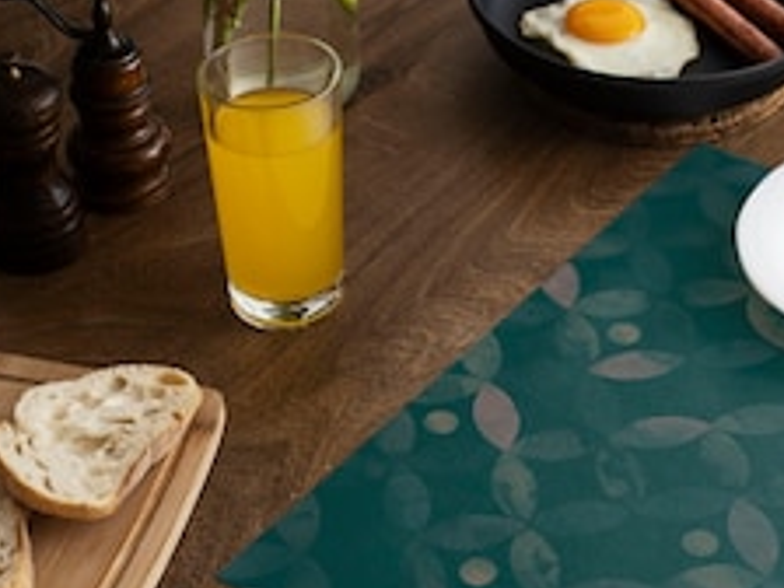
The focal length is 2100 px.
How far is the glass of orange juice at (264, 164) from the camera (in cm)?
116.6
